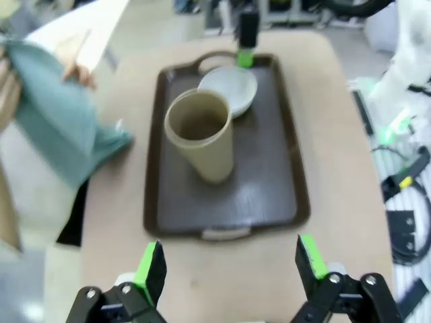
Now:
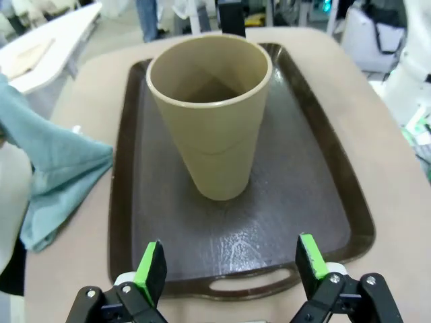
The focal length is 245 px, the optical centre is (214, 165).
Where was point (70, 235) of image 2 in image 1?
[119, 196]
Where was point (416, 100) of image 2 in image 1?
[400, 104]
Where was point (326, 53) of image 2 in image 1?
[318, 60]
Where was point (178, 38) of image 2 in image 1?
[197, 42]
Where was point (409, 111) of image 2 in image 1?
[393, 113]
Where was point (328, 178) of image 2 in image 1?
[288, 170]
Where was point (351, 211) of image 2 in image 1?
[298, 195]
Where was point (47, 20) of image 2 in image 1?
out of view
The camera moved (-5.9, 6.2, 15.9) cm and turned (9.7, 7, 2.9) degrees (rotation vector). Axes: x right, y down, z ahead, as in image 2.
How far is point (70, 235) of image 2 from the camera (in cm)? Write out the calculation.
Same point in image 1: (119, 196)
Lens distortion: too large to triangulate
Depth by eye ≈ 27.0 cm
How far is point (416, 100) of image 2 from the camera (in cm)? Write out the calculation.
Same point in image 1: (400, 104)
Lens distortion: too large to triangulate
Depth by eye ≈ 41.7 cm
